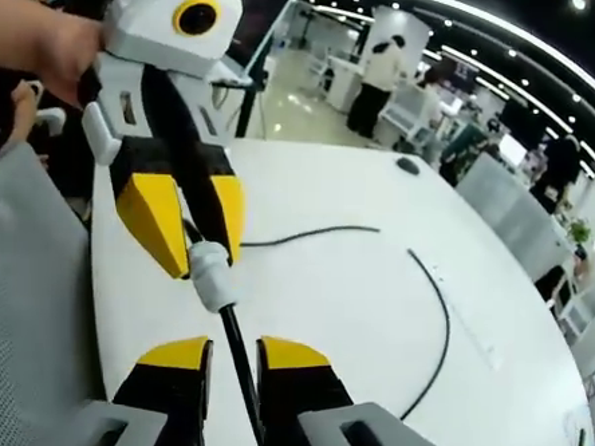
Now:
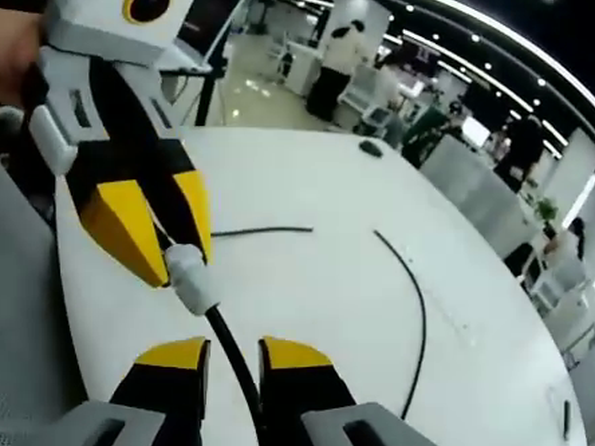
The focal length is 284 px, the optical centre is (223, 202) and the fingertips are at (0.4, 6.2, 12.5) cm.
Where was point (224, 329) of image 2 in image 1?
[234, 328]
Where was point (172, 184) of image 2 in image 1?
[209, 185]
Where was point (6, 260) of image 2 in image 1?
[39, 254]
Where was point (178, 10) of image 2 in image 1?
[227, 25]
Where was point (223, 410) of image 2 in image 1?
[231, 414]
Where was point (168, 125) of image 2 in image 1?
[213, 132]
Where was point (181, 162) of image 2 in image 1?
[220, 165]
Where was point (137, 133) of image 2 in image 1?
[181, 135]
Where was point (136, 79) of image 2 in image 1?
[186, 88]
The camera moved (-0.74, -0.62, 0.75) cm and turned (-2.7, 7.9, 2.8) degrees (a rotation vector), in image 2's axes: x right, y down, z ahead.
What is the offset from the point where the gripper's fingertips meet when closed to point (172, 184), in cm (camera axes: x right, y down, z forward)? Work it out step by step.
In image 1: (209, 185)
Lens distortion: too large to triangulate
Depth by eye ≈ 13.3 cm
Right of the camera = (x − centre x) × depth / focal length = (172 − 223) × 13.3 / 284 = -2.4 cm
Down from the camera = (y − centre y) × depth / focal length = (184 − 202) × 13.3 / 284 = -0.8 cm
From the fingertips = (right, down, depth) − fingertips = (-2.4, -0.8, 13.3) − (0.4, 6.2, 12.5) = (-2.8, -7.0, 0.8) cm
Between the fingers? no
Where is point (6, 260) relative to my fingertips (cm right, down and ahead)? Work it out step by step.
In image 1: (39, 254)
Lens distortion: too large to triangulate
Depth by eye ≈ 21.7 cm
Right of the camera ≈ -21.6 cm
Down from the camera ≈ 5.8 cm
From the fingertips = (right, down, depth) − fingertips = (-21.6, 5.8, 21.7) − (0.4, 6.2, 12.5) = (-22.0, -0.4, 9.2) cm
Between the fingers? no
